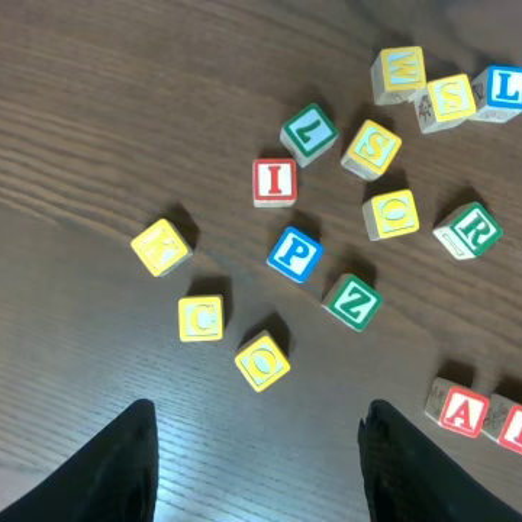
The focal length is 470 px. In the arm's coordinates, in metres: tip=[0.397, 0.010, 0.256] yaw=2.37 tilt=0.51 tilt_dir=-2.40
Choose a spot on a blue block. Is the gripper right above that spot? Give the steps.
Blue block: at (296, 254)
Spot straight below the gripper: (243, 325)
Error right in the picture ≈ 0.037 m
Error up in the picture ≈ 0.053 m
Picture right, in the arm's axes = (cos(yaw), sin(yaw)) = (cos(2.37), sin(2.37)) = (-0.717, 0.697)
Picture up, in the arm's axes = (-sin(yaw), cos(yaw)) = (-0.697, -0.717)
Move = error right × picture right + error up × picture up = 0.037 × (-0.717, 0.697) + 0.053 × (-0.697, -0.717) = (-0.063, -0.012) m
Target = tip + move = (0.397, 0.010) + (-0.063, -0.012) = (0.334, -0.002) m
Length of the move = √((-0.063)² + (-0.012)²) = 0.064 m
Lined up (within 0.02 m)? 0.064 ≥ 0.02, so no
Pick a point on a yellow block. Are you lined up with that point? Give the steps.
Yellow block: at (263, 364)
Spot straight below the gripper: (243, 325)
Error right in the picture ≈ 0.014 m
Error up in the picture ≈ -0.024 m
Picture right, in the arm's axes = (cos(yaw), sin(yaw)) = (cos(2.37), sin(2.37)) = (-0.717, 0.697)
Picture up, in the arm's axes = (-sin(yaw), cos(yaw)) = (-0.697, -0.717)
Move = error right × picture right + error up × picture up = 0.014 × (-0.717, 0.697) + (-0.024) × (-0.697, -0.717) = (0.007, 0.027) m
Target = tip + move = (0.397, 0.010) + (0.007, 0.027) = (0.404, 0.037) m
Length of the move = √(0.007² + 0.027²) = 0.028 m
Lined up (within 0.02 m)? 0.028 ≥ 0.02, so no
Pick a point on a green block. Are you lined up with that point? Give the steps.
Green block: at (354, 299)
Spot straight below the gripper: (243, 325)
Error right in the picture ≈ 0.077 m
Error up in the picture ≈ 0.022 m
Picture right, in the arm's axes = (cos(yaw), sin(yaw)) = (cos(2.37), sin(2.37)) = (-0.717, 0.697)
Picture up, in the arm's axes = (-sin(yaw), cos(yaw)) = (-0.697, -0.717)
Move = error right × picture right + error up × picture up = 0.077 × (-0.717, 0.697) + 0.022 × (-0.697, -0.717) = (-0.071, 0.038) m
Target = tip + move = (0.397, 0.010) + (-0.071, 0.038) = (0.326, 0.048) m
Length of the move = √((-0.071)² + 0.038²) = 0.081 m
Lined up (within 0.02 m)? 0.081 ≥ 0.02, so no
